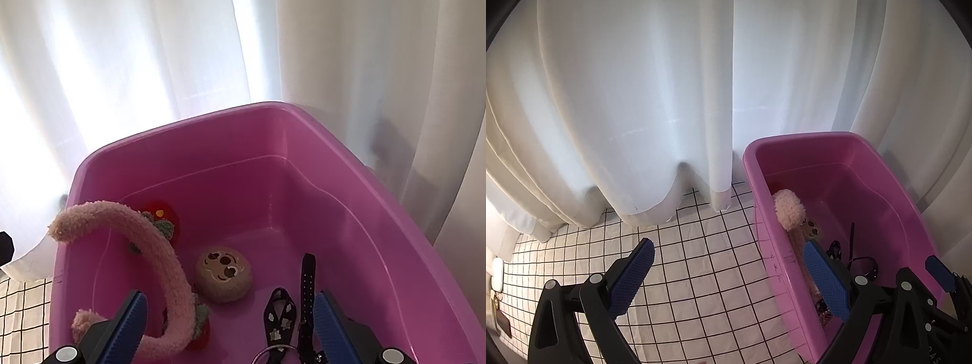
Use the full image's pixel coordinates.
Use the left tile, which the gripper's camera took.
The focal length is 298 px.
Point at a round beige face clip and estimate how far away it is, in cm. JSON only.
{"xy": [223, 277], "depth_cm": 34.3}
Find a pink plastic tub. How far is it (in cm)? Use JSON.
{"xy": [397, 207], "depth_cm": 19.7}
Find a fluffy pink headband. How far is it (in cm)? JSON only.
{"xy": [152, 254], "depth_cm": 30.1}
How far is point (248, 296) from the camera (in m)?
0.365
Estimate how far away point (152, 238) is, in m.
0.296
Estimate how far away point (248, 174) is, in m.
0.361
